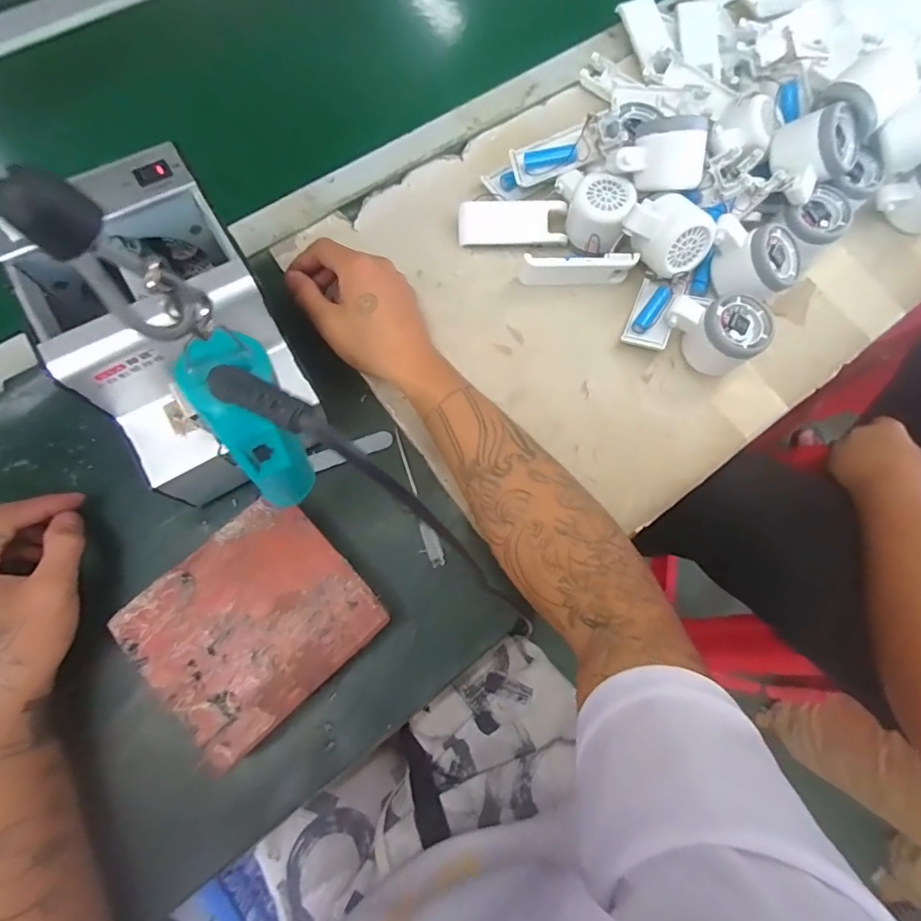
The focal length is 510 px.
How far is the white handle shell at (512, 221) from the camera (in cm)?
49.2
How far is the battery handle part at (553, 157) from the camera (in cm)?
48.6
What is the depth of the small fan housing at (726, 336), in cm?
45.9
